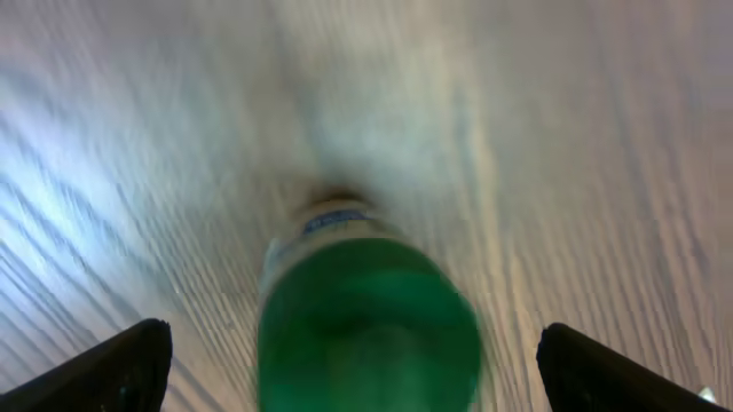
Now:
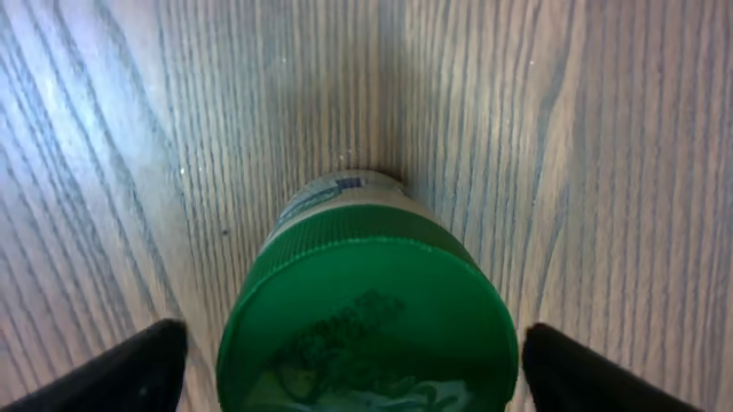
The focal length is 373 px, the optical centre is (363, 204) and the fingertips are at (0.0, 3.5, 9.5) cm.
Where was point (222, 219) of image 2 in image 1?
[224, 314]
